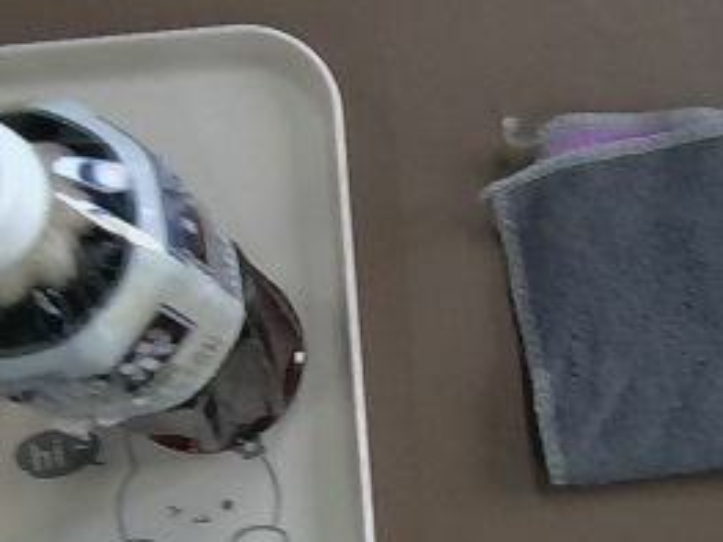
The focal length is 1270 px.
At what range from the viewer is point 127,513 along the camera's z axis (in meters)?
0.435

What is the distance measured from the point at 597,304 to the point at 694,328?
0.034m

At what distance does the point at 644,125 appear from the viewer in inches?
17.13

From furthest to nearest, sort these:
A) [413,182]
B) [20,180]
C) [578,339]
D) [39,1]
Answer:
[39,1] > [413,182] > [578,339] > [20,180]

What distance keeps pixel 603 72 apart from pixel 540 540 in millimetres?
167

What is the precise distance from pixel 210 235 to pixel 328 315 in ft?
0.428

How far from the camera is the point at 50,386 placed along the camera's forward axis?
292 mm

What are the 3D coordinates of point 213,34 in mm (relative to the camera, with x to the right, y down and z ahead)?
(-50, -82, 461)

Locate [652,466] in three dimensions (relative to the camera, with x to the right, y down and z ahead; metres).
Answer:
(0.095, 0.064, 0.408)

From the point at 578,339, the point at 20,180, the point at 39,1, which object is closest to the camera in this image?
the point at 20,180

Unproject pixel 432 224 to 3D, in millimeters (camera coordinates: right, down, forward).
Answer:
(25, -16, 446)

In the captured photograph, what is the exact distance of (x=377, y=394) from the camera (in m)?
0.435

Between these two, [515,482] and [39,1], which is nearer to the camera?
[515,482]

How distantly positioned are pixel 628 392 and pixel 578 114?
10.2cm

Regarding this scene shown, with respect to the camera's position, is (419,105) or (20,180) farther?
(419,105)

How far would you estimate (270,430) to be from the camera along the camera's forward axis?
1.426 feet

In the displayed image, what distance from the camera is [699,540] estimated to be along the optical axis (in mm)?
411

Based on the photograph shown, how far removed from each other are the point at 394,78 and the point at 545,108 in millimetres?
55

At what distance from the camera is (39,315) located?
0.273m

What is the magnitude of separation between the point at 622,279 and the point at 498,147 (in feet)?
0.216

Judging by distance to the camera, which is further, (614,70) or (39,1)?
(39,1)

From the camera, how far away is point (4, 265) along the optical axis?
9.98 inches

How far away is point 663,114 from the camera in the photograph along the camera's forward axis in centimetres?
43.5
